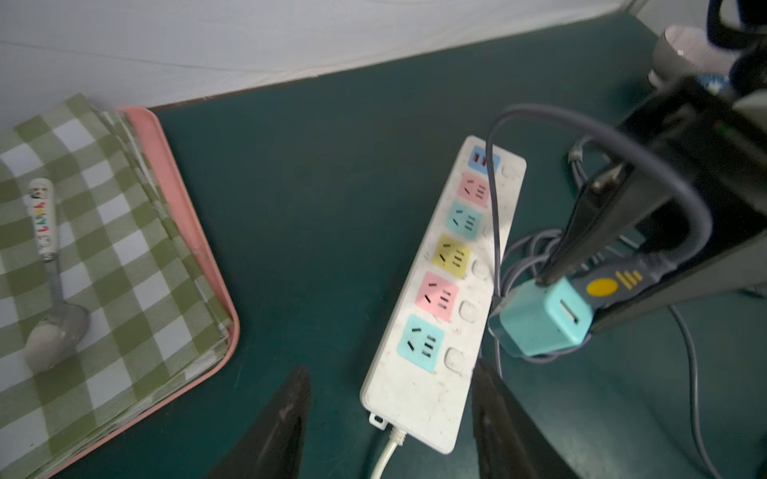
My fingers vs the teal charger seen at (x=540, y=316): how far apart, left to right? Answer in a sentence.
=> The off-center distance of the teal charger seen at (x=540, y=316) from the gripper centerline is 0.084m right.
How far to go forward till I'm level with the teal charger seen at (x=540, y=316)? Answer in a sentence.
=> Moving straight along its axis, the tool tip reaches the level of the teal charger seen at (x=540, y=316) after 0.043m.
